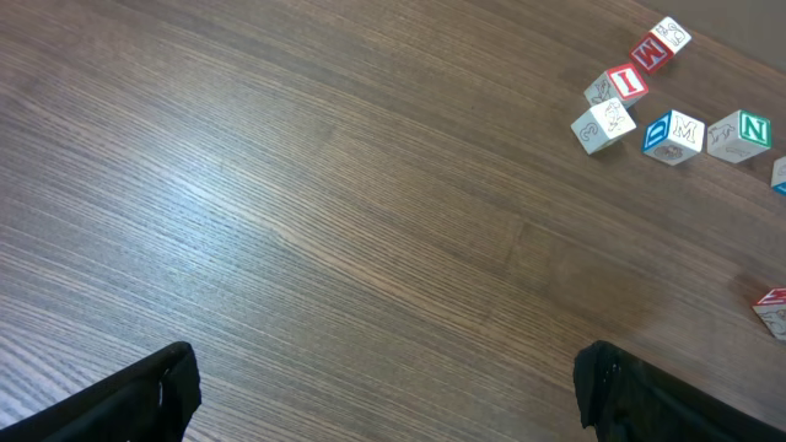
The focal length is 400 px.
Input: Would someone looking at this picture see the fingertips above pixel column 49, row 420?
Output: yes
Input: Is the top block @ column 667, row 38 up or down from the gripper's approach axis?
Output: up
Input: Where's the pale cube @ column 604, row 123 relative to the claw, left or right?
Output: right
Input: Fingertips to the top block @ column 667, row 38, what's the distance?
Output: 408 millimetres
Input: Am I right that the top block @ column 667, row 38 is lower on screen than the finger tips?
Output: no
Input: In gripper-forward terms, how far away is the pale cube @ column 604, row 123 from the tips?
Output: 247 millimetres
